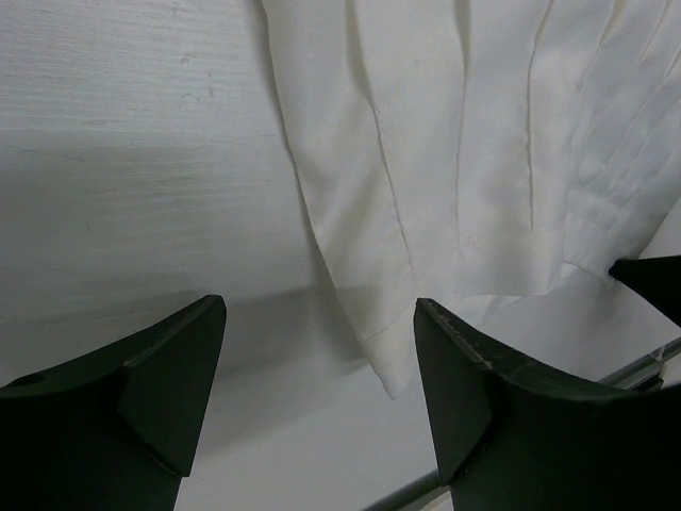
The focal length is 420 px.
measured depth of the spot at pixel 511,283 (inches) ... 8.9
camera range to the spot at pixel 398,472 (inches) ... 10.7
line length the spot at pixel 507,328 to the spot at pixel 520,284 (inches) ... 2.5
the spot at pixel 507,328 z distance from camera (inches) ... 11.0
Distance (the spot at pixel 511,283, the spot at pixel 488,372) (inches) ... 6.3
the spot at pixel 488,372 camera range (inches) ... 3.2
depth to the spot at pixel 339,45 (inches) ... 5.3
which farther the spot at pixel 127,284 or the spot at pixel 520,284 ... spot at pixel 520,284
